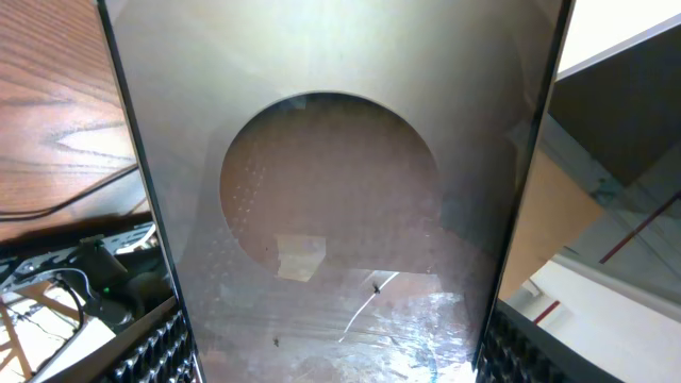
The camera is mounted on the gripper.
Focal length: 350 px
i need the depth for pixel 382,225
Options: 2.9 inches | 4.6 inches
2.9 inches
i need the depth for pixel 305,77
Options: 2.4 inches | 1.2 inches | 0.6 inches | 4.9 inches
2.4 inches
i need the depth for pixel 362,183
Options: 2.8 inches | 1.4 inches | 0.7 inches
2.8 inches
i need the depth for pixel 35,130
Options: 51.1 inches | 5.8 inches | 24.8 inches | 12.0 inches
12.0 inches
i need the depth for pixel 285,200
Options: 2.9 inches | 4.5 inches
2.9 inches
i need the depth for pixel 488,265
Options: 1.4 inches | 6.4 inches | 3.0 inches | 0.6 inches
3.0 inches
